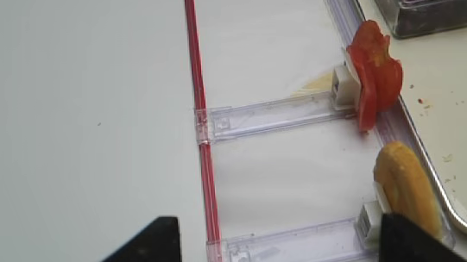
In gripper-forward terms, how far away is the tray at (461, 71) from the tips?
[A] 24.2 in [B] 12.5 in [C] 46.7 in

[B] 12.5 in

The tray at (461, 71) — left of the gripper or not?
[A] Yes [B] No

[B] No

